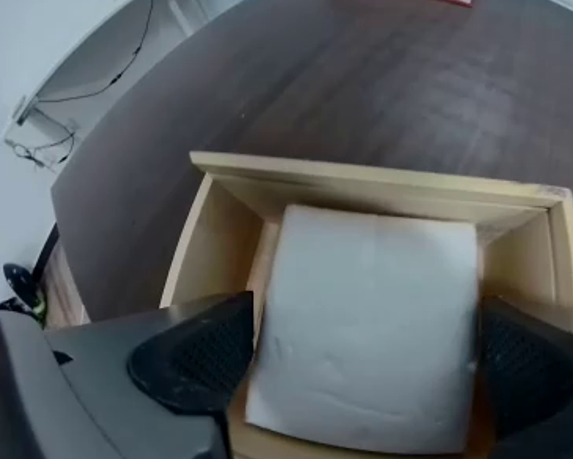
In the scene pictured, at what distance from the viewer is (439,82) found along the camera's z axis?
144mm

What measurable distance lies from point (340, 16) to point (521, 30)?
0.218 metres

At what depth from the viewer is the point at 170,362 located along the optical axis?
56 millimetres

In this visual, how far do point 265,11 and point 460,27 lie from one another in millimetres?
272

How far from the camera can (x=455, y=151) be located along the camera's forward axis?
0.129m

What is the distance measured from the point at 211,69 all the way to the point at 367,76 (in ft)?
0.644

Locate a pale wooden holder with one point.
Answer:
[375,190]

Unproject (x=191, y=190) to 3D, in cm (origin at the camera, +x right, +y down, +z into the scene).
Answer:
(-8.3, -3.1, 21.0)

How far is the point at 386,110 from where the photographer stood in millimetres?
157

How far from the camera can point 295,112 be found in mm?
190

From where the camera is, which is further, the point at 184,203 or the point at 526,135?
the point at 184,203

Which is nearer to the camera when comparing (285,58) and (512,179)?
(512,179)

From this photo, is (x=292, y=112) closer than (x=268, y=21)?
Yes

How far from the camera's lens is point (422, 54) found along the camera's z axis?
0.512ft

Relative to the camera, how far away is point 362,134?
160mm

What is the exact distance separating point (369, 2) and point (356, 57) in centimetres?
12.2

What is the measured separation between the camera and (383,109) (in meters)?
0.158

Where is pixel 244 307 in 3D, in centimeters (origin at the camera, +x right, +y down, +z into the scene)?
(-1.5, 2.8, 8.9)
